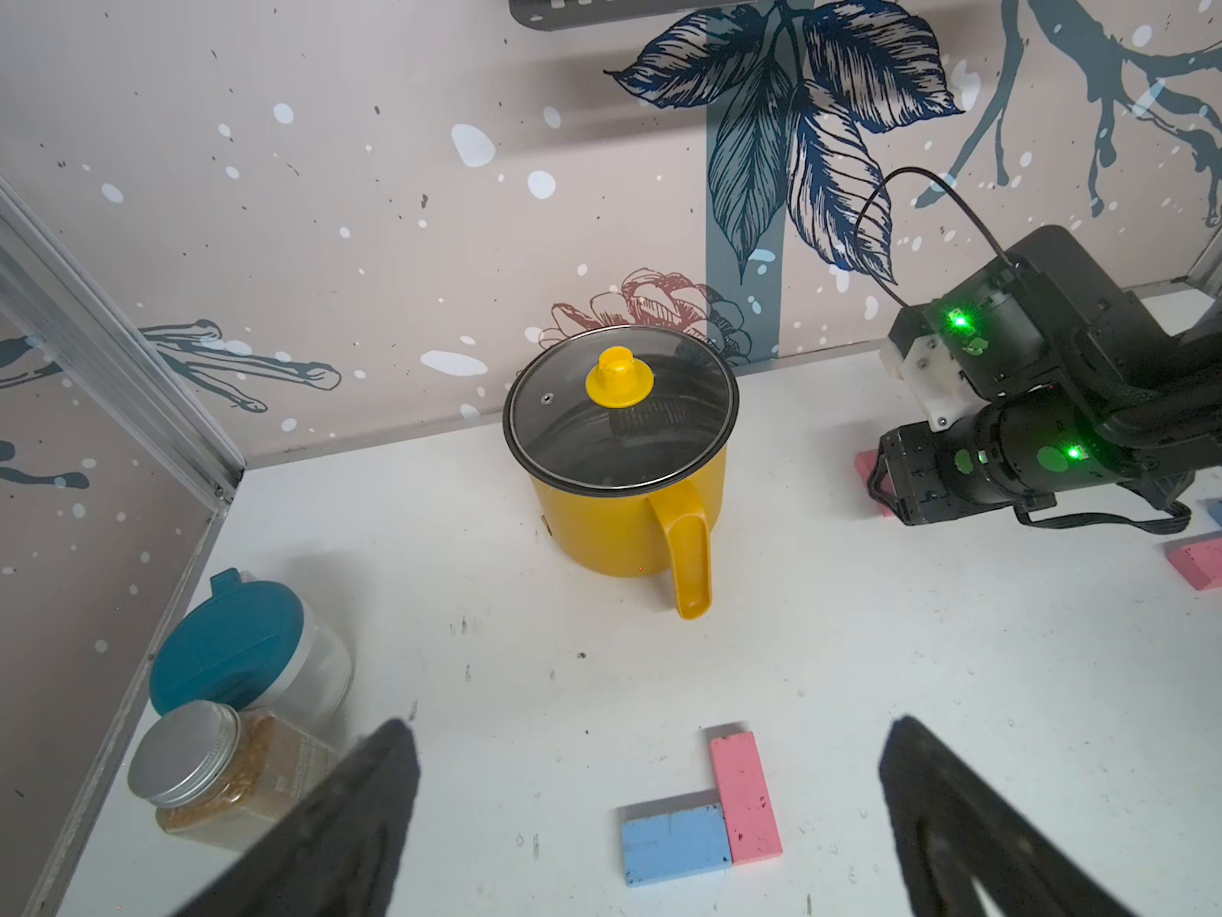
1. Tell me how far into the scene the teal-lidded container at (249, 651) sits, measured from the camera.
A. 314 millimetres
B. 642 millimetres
A
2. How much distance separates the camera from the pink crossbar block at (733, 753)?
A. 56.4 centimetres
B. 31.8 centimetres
B
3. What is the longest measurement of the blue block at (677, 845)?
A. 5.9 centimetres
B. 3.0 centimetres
A
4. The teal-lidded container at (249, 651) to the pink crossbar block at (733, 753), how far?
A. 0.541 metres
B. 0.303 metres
B
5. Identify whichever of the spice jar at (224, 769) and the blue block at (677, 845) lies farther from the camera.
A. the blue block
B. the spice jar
A
